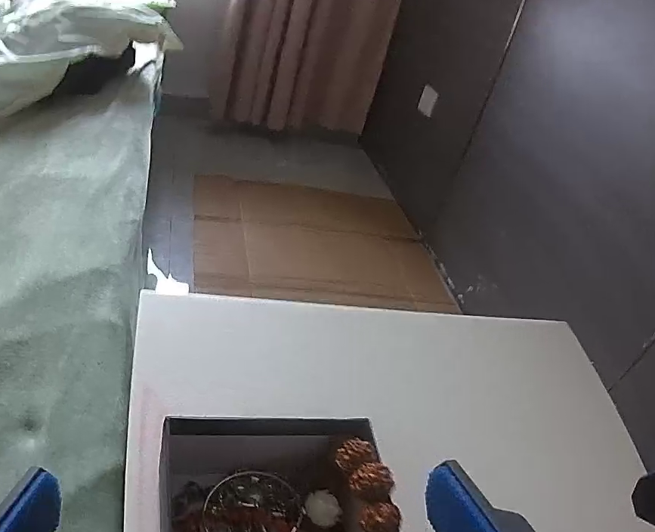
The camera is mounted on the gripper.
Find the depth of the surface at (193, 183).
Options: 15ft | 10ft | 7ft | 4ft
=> 4ft
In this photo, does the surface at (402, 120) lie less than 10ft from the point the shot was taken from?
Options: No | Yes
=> Yes
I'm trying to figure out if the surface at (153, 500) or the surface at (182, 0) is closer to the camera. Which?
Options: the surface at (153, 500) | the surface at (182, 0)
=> the surface at (153, 500)
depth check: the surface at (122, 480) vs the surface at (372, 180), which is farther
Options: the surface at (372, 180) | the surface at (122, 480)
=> the surface at (372, 180)
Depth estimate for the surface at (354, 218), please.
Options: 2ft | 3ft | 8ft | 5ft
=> 5ft
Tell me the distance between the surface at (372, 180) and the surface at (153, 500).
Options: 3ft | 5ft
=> 5ft
